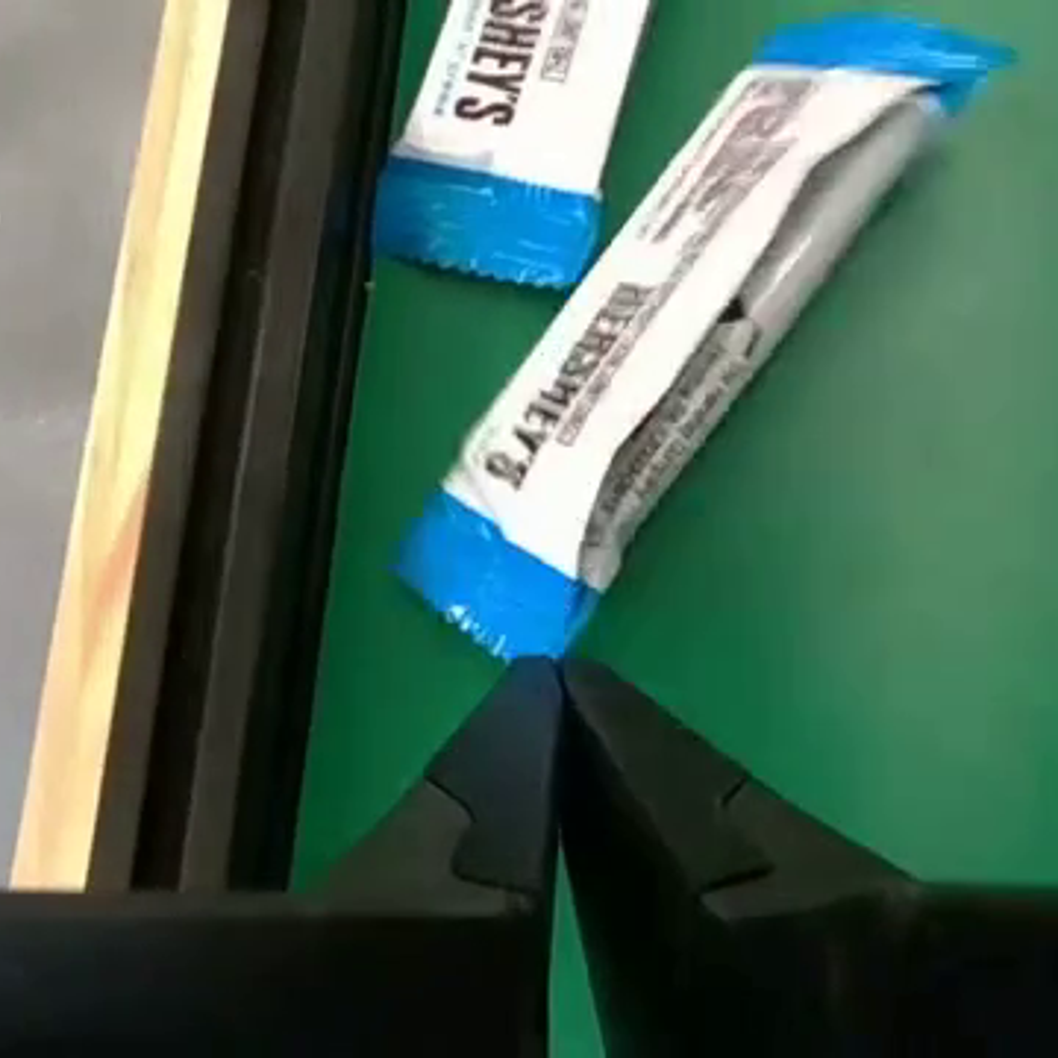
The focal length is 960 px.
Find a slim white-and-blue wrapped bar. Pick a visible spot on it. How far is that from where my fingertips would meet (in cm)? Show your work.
Where the fingertips would meet: at (565, 704), depth ≈ 11.0 cm
Slim white-and-blue wrapped bar: at (683, 362), depth ≈ 11.6 cm
Forward = object depth - fingertip depth = 11.6 - 11.0 = 0.6 cm
Right of the fingertips ≈ 1.5 cm
Down from the fingertips ≈ -4.0 cm
Distance = √(forward² + right² + down²) = √(0.6² + 1.5² + (-4.0)²) = 4.3 cm
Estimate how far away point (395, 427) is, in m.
0.136
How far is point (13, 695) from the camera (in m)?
1.128
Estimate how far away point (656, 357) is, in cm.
11.7
